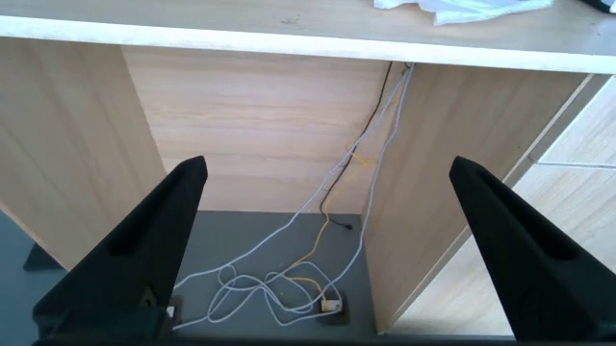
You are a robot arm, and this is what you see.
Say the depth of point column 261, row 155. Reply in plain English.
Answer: The camera is separated from point column 261, row 155 by 106.9 cm.
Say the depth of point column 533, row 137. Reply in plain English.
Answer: The camera is separated from point column 533, row 137 by 43.7 cm.
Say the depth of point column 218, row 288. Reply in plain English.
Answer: The camera is separated from point column 218, row 288 by 110.2 cm.
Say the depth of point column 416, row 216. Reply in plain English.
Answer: The camera is separated from point column 416, row 216 by 79.3 cm.
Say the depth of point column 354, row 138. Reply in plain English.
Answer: The camera is separated from point column 354, row 138 by 102.2 cm.
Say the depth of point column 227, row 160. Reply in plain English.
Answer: The camera is separated from point column 227, row 160 by 108.6 cm.
